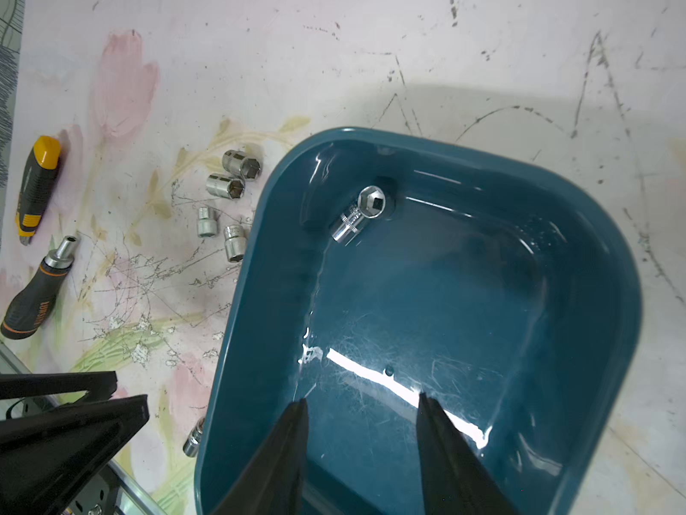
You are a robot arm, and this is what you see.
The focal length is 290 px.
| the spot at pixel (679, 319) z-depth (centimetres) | 13.0 |
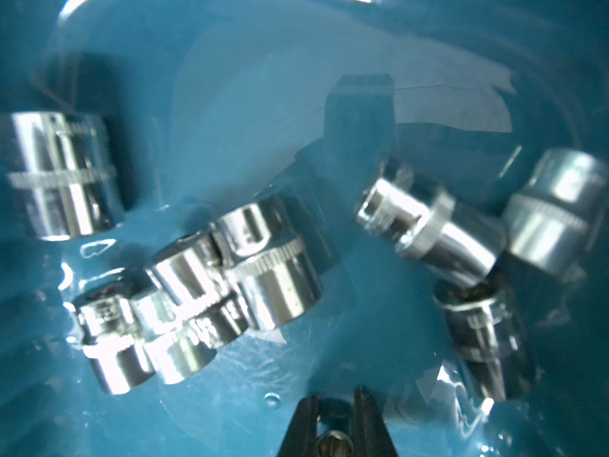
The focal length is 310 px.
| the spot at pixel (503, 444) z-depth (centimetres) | 8.4 |
